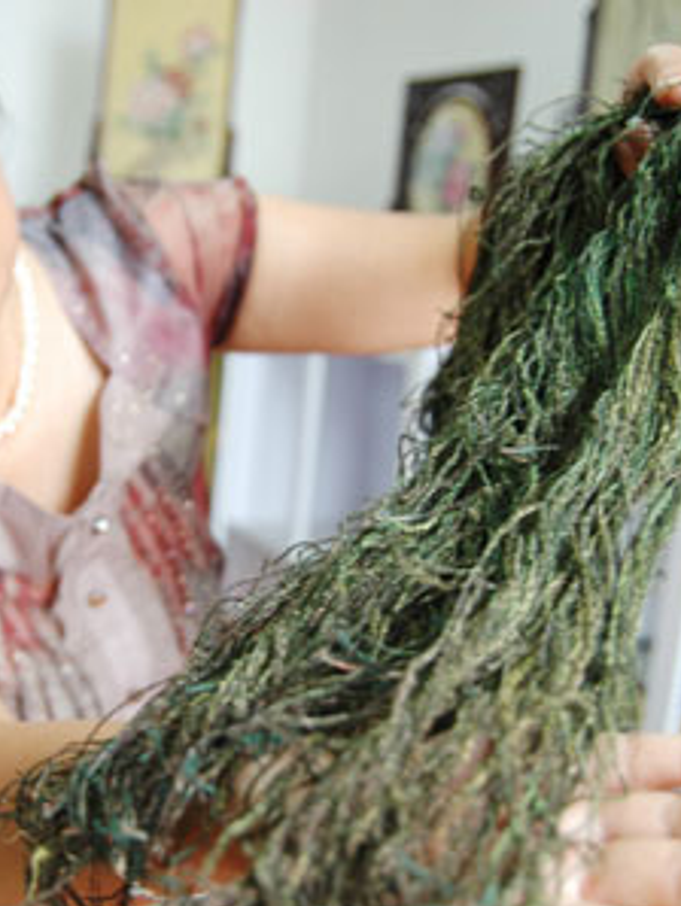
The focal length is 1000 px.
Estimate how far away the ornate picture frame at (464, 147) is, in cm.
179.9
